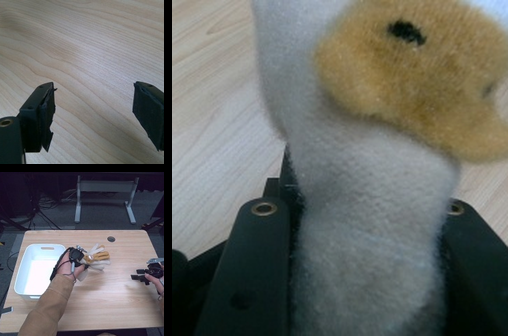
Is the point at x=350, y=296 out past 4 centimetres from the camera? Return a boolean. True
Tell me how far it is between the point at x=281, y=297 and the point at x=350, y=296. About 2.0 centimetres.
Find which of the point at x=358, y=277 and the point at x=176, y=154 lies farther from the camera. The point at x=176, y=154.
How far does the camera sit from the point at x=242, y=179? About 20.9 centimetres.
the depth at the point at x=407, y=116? About 6.6 centimetres.
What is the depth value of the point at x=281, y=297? About 5.2 centimetres.
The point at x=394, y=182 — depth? About 6.6 centimetres.
